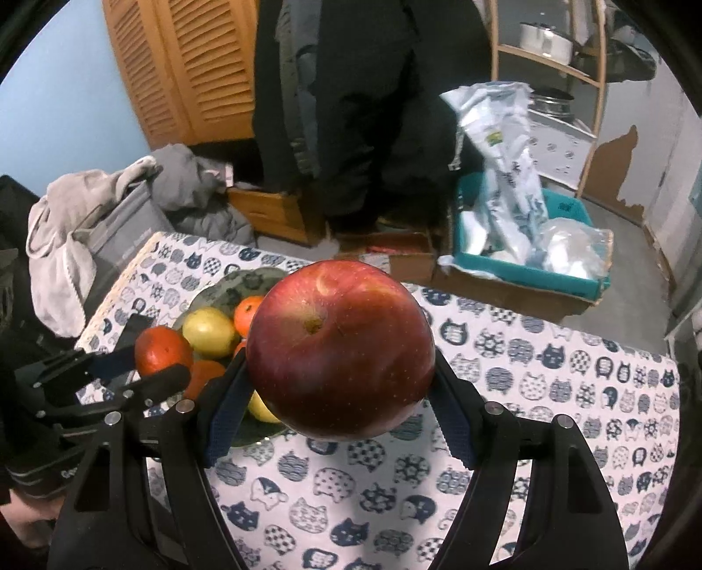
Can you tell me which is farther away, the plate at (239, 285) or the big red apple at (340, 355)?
plate

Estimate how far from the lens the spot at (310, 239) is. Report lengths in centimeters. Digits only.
92.7

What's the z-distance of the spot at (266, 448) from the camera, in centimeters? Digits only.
26.6

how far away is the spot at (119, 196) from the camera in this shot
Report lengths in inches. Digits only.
20.4

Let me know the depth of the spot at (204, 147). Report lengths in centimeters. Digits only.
83.9

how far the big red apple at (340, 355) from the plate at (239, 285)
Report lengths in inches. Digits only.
14.6

